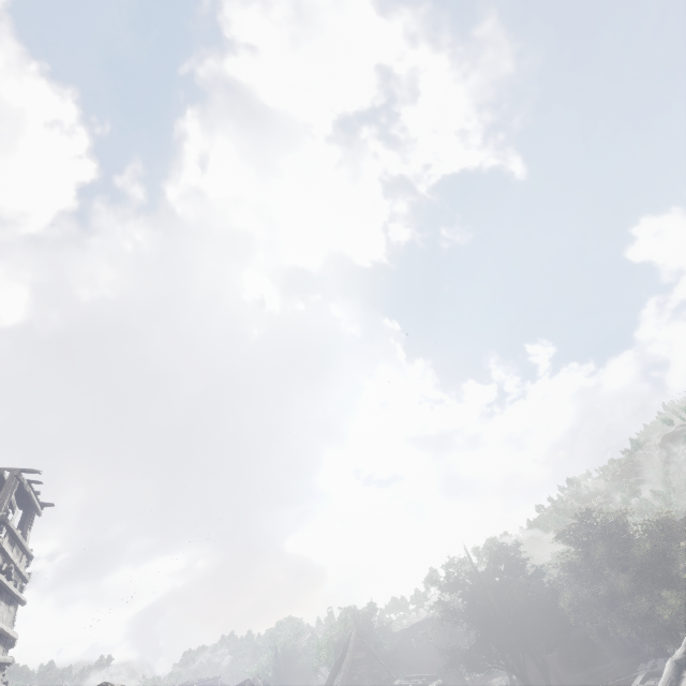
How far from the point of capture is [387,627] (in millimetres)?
37406

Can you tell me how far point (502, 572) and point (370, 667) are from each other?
44.3 feet

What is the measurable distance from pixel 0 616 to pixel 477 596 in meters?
31.1

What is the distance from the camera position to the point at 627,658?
1054 inches

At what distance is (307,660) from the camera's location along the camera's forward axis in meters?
52.3

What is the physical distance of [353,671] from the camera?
2138cm

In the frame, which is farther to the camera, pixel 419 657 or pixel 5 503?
pixel 419 657

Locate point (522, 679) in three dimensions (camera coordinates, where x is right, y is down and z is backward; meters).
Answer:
(13.10, 24.52, -25.03)

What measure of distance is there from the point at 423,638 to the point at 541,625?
16.5 metres

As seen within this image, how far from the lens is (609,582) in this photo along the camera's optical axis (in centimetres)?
2100

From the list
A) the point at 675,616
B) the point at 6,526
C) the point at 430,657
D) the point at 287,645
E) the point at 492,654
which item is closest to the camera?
the point at 6,526

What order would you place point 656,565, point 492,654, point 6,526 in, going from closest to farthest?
point 6,526, point 656,565, point 492,654

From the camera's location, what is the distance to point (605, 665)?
90.2 ft

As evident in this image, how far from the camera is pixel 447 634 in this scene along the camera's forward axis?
71062 mm

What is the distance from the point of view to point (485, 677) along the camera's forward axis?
217 feet

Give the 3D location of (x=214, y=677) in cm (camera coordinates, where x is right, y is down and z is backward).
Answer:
(-1935, 5060, -5181)

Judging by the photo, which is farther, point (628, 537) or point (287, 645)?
point (287, 645)

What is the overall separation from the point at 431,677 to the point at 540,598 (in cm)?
1047

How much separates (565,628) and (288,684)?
45565mm

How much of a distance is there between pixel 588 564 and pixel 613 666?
32.8ft

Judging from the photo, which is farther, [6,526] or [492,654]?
[492,654]

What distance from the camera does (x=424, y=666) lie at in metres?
35.9

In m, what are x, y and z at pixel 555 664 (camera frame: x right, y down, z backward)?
(13.39, 20.21, -21.59)
